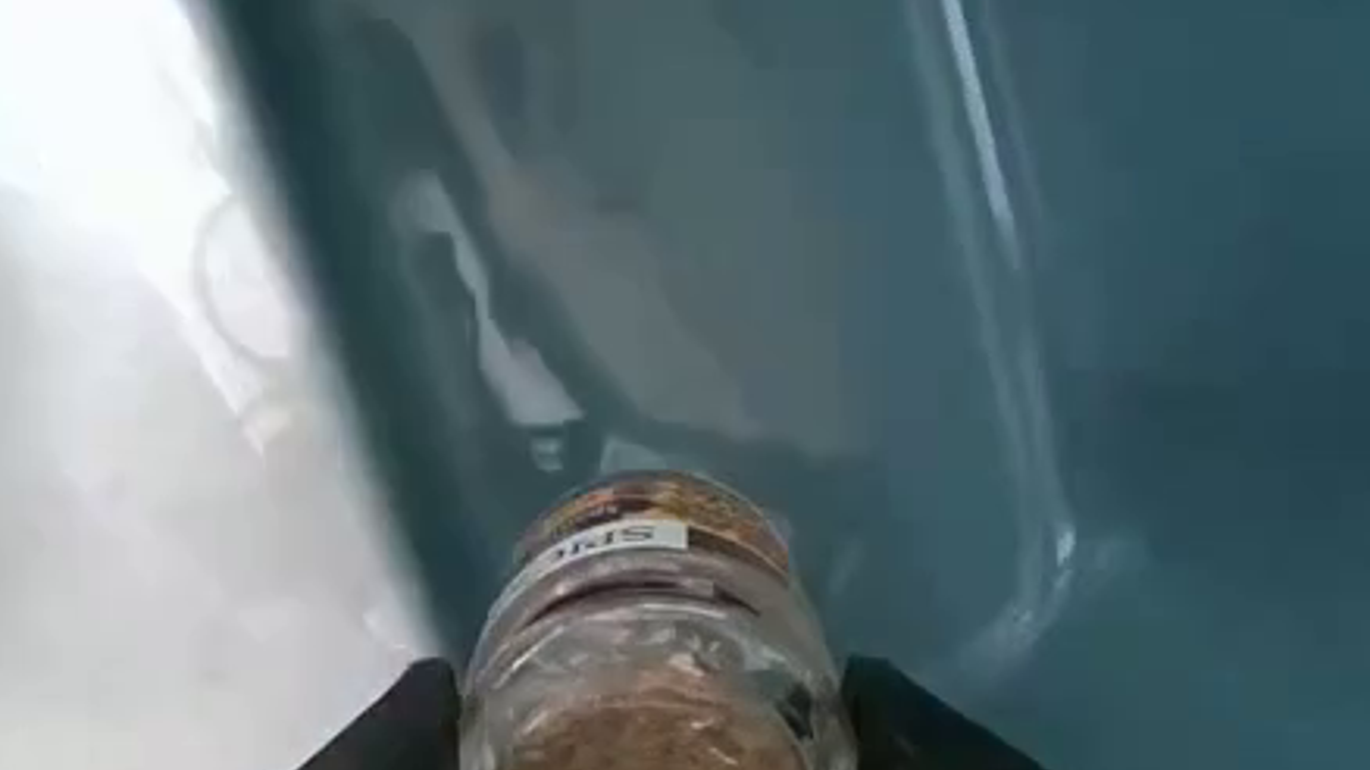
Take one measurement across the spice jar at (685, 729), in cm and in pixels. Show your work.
Actual size ≈ 3.4 cm
Edges: (464, 729), (846, 729)
Size in pixels = 846 - 464 = 382 px
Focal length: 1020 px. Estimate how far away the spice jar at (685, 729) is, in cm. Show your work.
Distance = focal length × actual size / size in pixels = 1020 × 3.4 / 382 = 9.1 cm
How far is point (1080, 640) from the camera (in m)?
0.247
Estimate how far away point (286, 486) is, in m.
0.235
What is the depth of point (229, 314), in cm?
22.7
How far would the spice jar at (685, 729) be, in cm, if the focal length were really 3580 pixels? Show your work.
Distance = focal length × actual size / size in pixels = 3580 × 3.4 / 382 = 31.9 cm
